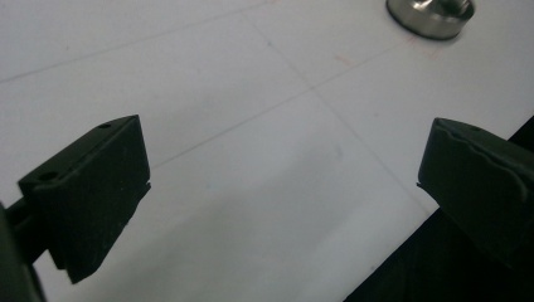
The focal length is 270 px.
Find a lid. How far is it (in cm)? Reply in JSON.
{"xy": [431, 15], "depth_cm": 22.7}
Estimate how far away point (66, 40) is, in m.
0.175
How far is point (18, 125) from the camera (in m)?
0.142
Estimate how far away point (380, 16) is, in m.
0.246
